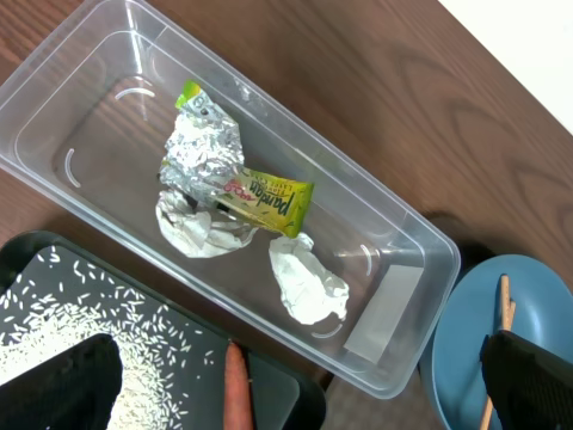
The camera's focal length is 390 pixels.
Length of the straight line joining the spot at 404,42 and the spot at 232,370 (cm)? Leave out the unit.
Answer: 38.3
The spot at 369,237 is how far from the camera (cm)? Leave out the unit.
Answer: 38.1
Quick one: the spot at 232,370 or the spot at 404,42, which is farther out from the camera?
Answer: spot at 404,42
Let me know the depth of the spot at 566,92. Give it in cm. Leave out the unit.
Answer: 45.5
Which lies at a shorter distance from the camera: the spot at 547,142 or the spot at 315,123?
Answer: spot at 315,123
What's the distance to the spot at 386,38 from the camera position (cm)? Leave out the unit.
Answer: 42.2
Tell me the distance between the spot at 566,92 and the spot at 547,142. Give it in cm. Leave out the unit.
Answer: 6.2
